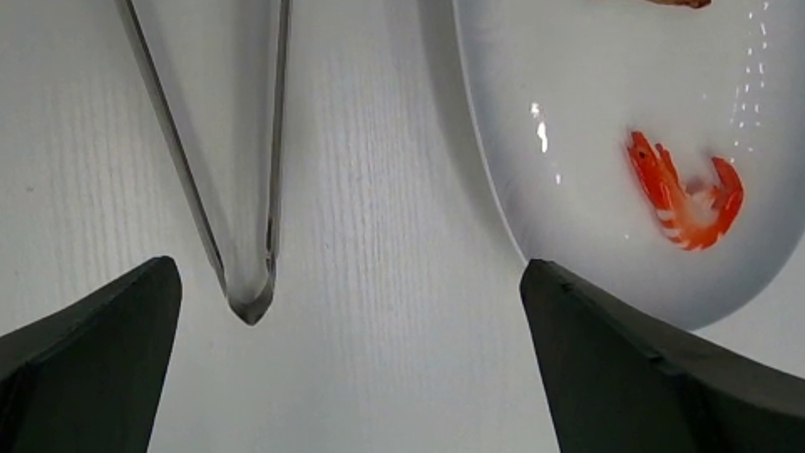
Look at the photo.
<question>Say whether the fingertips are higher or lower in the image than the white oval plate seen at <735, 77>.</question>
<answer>lower</answer>
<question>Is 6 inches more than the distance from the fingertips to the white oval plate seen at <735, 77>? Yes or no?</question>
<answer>no</answer>
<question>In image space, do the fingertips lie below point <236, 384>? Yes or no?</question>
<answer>no</answer>
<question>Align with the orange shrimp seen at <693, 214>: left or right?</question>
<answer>right</answer>
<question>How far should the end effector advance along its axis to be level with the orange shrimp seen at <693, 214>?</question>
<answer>5.0 inches</answer>
